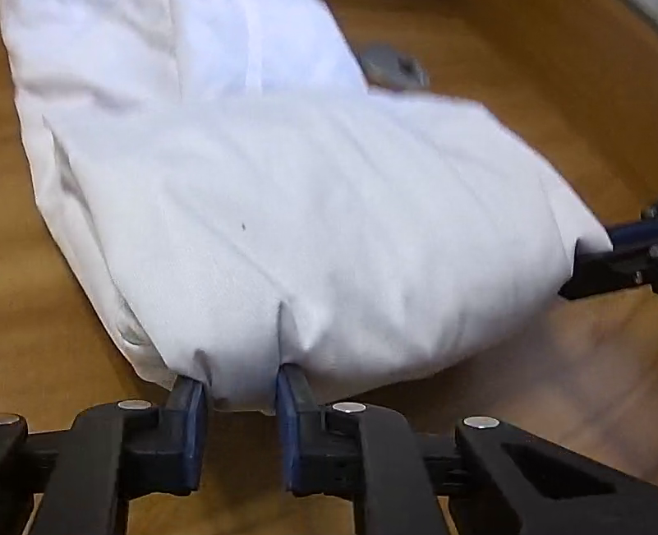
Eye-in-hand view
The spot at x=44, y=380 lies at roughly 9.0 in from the camera.
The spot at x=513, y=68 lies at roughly 23.3 in from the camera.
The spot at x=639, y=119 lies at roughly 19.7 in from the camera.
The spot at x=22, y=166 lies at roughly 11.4 in from the camera.
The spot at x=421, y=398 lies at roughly 11.2 in from the camera.
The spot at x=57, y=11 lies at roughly 12.5 in from the camera.
